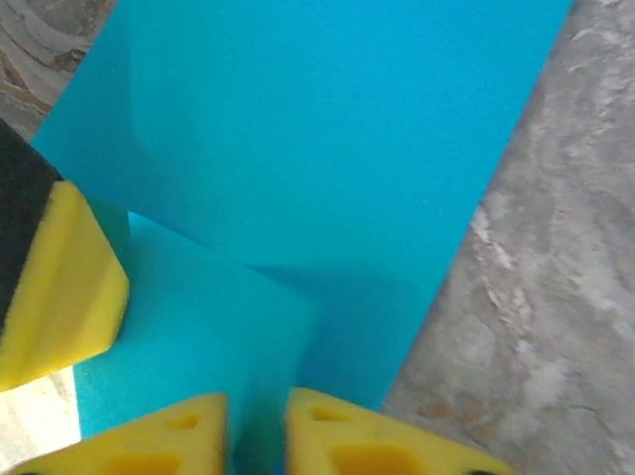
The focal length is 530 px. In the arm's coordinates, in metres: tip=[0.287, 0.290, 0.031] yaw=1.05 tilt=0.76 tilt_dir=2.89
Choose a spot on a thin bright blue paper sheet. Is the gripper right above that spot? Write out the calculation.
Thin bright blue paper sheet: at (300, 89)
Going straight down, the gripper lands at: (267, 412)
Offset right in the picture ≈ 0.010 m
Offset up in the picture ≈ 0.067 m
Picture right, in the arm's axes = (cos(yaw), sin(yaw)) = (cos(1.05), sin(1.05)) = (0.498, 0.867)
Picture up, in the arm's axes = (-sin(yaw), cos(yaw)) = (-0.867, 0.498)
Move = offset right * picture right + offset up * picture up = 0.010 * (0.498, 0.867) + 0.067 * (-0.867, 0.498) = (-0.053, 0.042) m
New position = tip + move = (0.287, 0.290) + (-0.053, 0.042) = (0.234, 0.332) m
Distance to move = sqrt((-0.053)^2 + 0.042^2) = 0.068 m
Lined up (within 0.02 m)? 0.068 >= 0.02, so no
